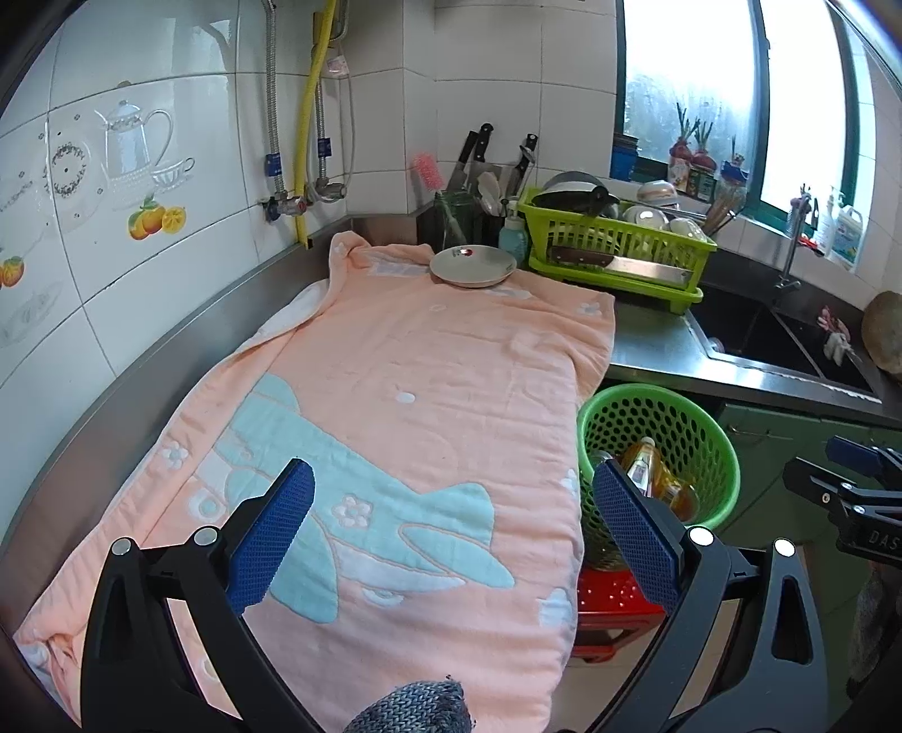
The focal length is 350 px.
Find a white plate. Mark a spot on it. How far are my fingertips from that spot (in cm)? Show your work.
Where the fingertips would meet: at (452, 455), depth ≈ 13.1 cm
White plate: at (472, 268), depth ≈ 73.3 cm
Forward = object depth − fingertip depth = 73.3 − 13.1 = 60.2 cm
Right of the fingertips ≈ 4.3 cm
Down from the fingertips ≈ -24.4 cm
Total distance = √(forward² + right² + down²) = √(60.2² + 4.3² + (-24.4)²) = 65.1 cm
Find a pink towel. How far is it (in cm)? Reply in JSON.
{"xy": [395, 406], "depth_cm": 42.2}
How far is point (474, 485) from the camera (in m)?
0.335
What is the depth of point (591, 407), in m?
0.471
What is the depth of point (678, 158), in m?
0.697
